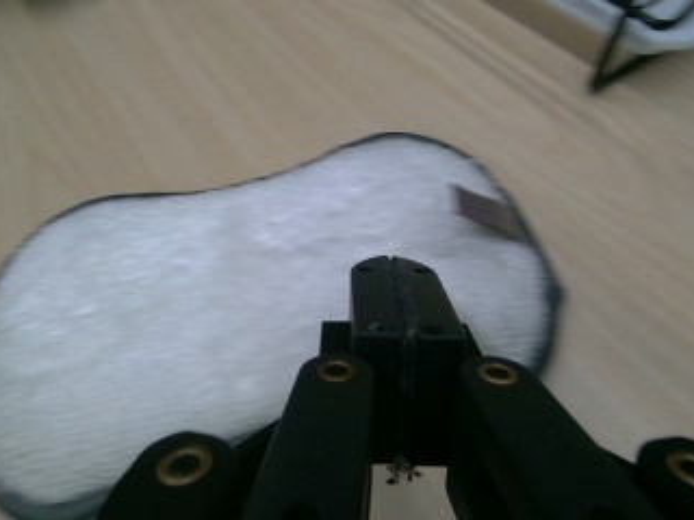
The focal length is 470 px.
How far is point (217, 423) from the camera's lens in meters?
0.115

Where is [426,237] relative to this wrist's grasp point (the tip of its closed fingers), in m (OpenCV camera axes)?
(0.019, -0.014, 0.045)

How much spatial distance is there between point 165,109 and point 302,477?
7.34 inches

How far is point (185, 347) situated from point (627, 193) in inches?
6.07

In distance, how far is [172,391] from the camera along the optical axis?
12.5 centimetres

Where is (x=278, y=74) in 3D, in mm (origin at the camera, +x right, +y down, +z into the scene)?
(-30, -81, 204)

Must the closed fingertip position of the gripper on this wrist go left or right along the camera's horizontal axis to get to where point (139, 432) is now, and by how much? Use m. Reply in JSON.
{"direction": "left", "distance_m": 0.058}

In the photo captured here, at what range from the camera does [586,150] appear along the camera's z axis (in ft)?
0.560

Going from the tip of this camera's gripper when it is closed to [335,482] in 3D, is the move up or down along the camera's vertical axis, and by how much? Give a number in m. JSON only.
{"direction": "down", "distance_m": 0.017}

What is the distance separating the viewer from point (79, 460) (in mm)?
126

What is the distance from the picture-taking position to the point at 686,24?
164 millimetres

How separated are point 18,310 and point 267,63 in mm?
139

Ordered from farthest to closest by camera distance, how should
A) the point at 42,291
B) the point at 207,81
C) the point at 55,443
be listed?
1. the point at 207,81
2. the point at 42,291
3. the point at 55,443

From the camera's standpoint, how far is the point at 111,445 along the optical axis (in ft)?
0.372

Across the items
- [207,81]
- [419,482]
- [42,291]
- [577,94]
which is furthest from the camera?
[207,81]

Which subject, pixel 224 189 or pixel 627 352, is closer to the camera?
pixel 627 352

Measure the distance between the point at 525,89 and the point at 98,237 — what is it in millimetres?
172

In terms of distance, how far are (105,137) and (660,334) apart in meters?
0.211

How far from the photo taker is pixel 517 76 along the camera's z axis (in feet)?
0.632

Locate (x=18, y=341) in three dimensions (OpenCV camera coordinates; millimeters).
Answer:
(-105, 26, 149)

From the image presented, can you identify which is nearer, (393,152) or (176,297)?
(176,297)

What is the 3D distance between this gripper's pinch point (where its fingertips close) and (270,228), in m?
0.062

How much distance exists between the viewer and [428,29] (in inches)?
8.36

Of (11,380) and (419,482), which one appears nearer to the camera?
(419,482)

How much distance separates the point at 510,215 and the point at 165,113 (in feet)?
0.475

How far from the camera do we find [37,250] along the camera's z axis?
0.166m

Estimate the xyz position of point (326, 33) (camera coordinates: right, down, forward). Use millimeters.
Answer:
(-10, -104, 216)
